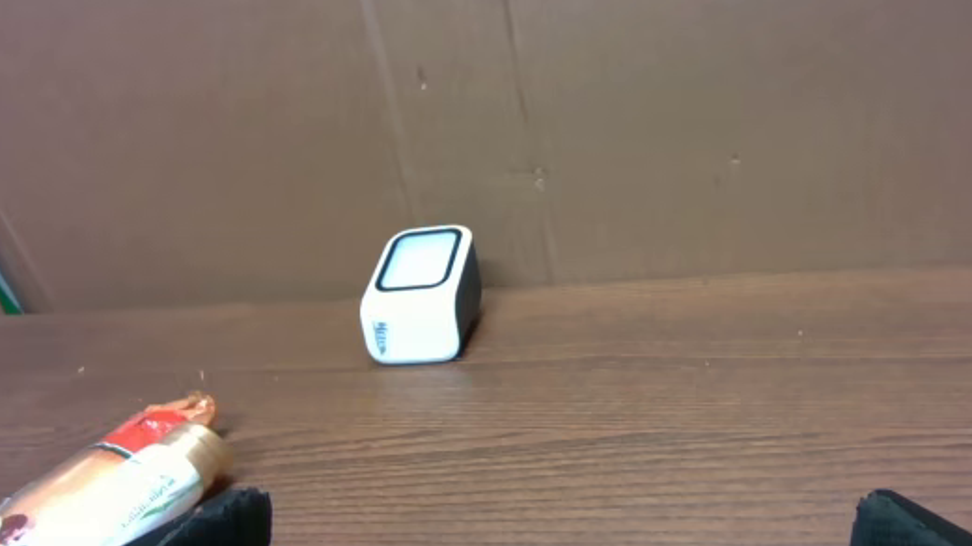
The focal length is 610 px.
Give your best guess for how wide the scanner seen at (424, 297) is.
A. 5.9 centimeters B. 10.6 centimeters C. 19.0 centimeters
B
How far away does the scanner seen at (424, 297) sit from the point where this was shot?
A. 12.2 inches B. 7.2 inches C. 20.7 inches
C
